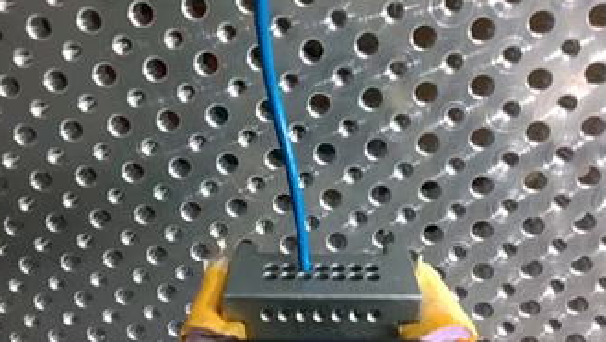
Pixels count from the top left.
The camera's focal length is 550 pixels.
depth to the grey connector at pixel 323,285	115 millimeters.
the surface at 161,188 or the surface at 255,306 farther away	The surface at 161,188.
closer to viewer the surface at 428,309 vs the surface at 207,232	The surface at 428,309.
